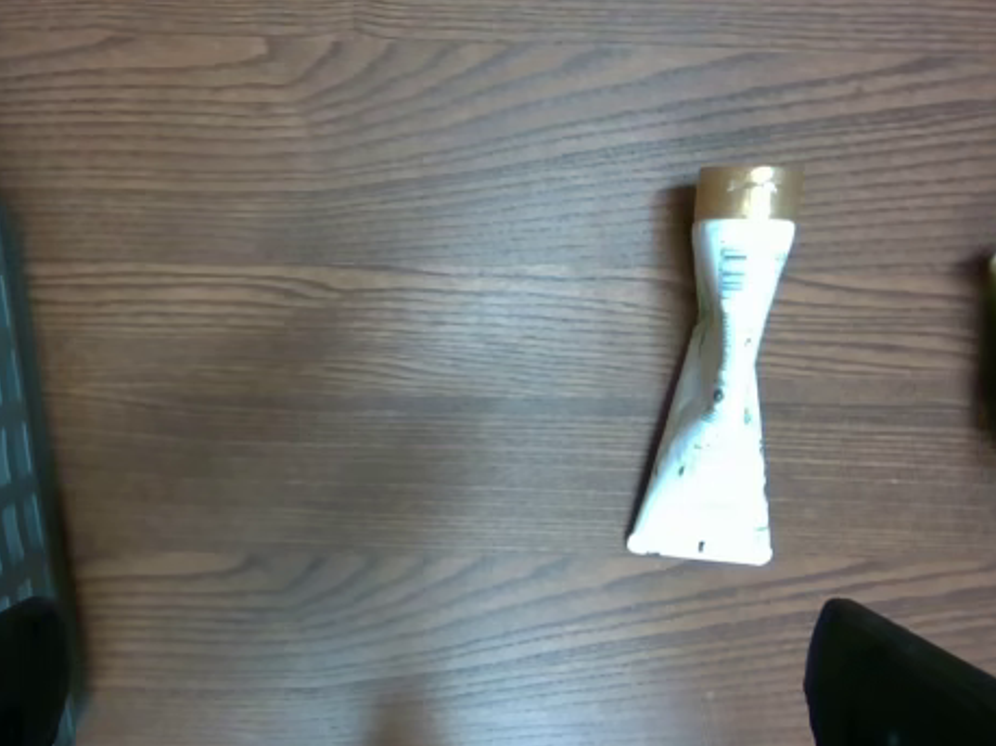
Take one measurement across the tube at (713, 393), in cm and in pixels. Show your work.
True size ≈ 20.3 cm
Edges: (698, 557), (735, 168)
Size in pixels = √((735 − 698)² + (557 − 168)²) = 391 px
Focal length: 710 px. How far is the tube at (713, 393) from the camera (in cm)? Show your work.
Distance = focal length × true size / size in pixels = 710 × 20.3 / 391 = 36.9 cm
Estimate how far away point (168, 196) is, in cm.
38.7
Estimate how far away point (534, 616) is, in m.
0.406
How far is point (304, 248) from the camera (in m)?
0.389
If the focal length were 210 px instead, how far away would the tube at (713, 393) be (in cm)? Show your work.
Distance = focal length × true size / size in pixels = 210 × 20.3 / 391 = 10.9 cm
